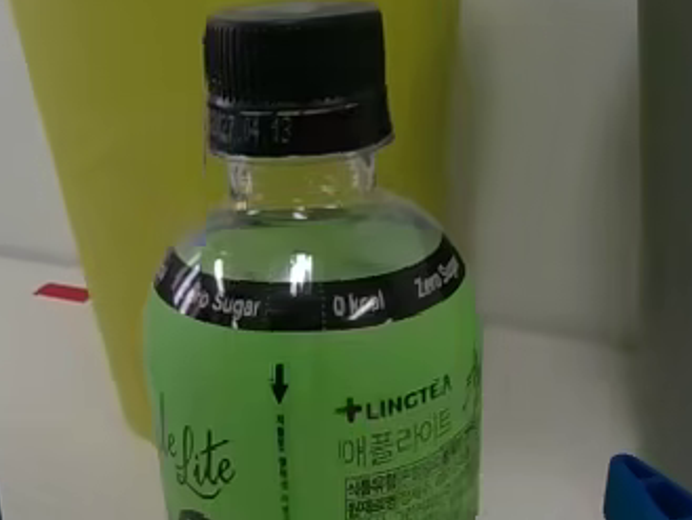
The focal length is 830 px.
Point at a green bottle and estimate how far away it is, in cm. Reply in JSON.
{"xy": [316, 388], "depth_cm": 12.7}
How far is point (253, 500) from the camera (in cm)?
13.6
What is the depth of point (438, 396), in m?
0.135
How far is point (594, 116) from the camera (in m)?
0.413
